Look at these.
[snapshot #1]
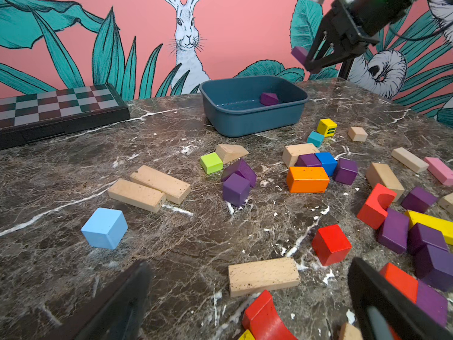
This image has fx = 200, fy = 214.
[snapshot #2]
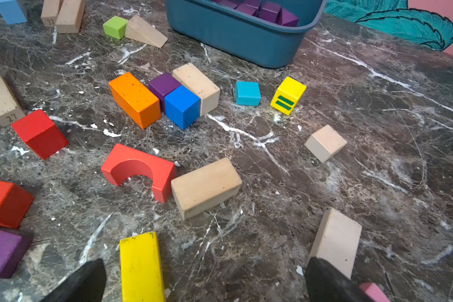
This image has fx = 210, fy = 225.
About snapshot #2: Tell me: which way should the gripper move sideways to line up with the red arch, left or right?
Left.

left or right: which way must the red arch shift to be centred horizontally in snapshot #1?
Left.

